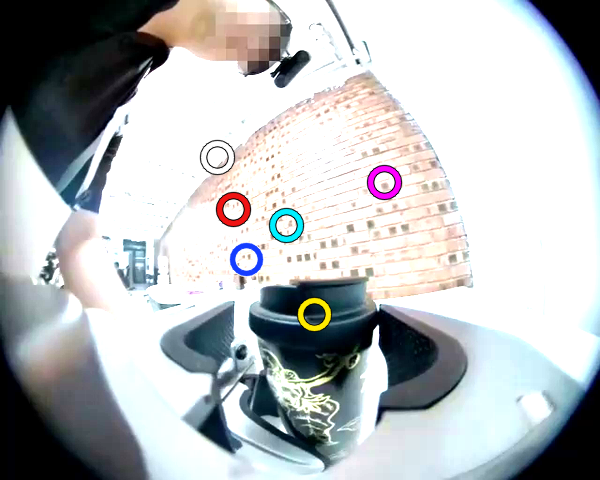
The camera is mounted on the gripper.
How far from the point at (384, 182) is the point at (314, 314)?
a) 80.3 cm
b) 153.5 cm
a
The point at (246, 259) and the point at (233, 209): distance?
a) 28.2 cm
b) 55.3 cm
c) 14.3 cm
b
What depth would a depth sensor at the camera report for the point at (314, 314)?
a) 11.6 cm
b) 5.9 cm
b
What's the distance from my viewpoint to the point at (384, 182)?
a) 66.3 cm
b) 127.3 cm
a
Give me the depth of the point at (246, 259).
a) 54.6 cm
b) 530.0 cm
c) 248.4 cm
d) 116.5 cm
d
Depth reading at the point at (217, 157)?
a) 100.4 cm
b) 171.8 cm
b
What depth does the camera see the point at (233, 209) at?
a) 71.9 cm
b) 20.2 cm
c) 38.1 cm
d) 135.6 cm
d
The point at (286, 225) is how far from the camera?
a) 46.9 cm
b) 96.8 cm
b
